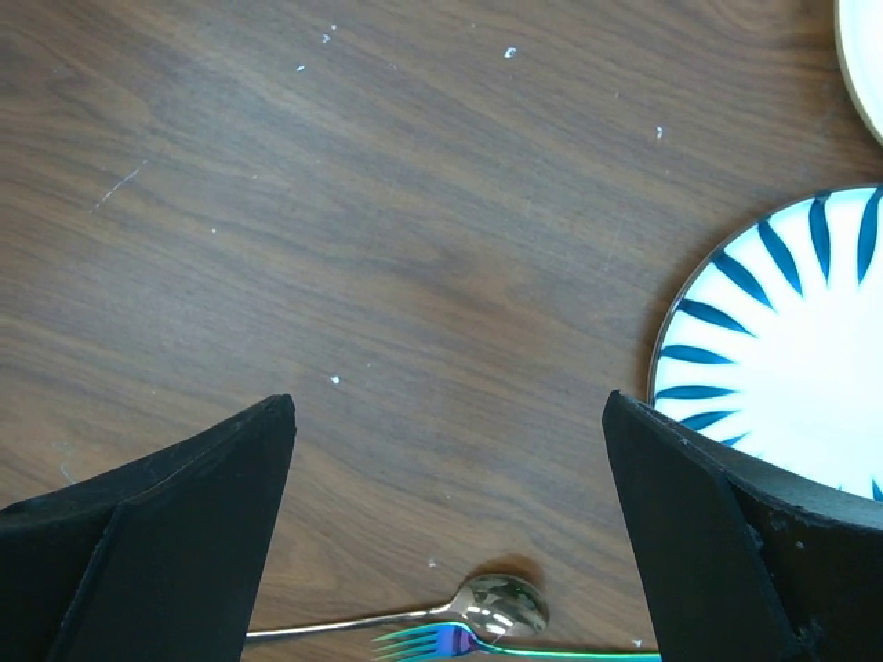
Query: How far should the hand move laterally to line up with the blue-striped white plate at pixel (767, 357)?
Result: 0.166 meters to the right
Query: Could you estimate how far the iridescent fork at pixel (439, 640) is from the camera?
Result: 0.321 meters
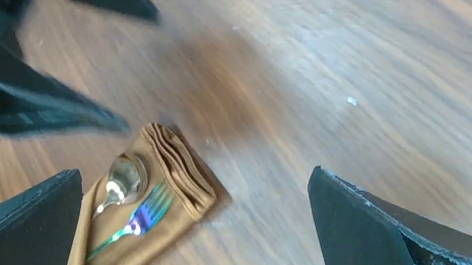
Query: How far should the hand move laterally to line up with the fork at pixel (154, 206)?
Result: 0.034 meters to the left
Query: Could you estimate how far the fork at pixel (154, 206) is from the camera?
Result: 0.331 meters
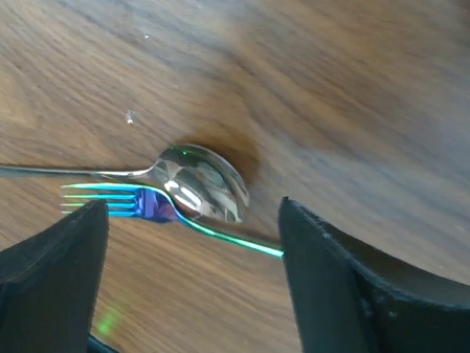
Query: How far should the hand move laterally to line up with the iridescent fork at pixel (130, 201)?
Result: 0.033 meters to the left
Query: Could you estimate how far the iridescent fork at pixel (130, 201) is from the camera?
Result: 0.217 meters
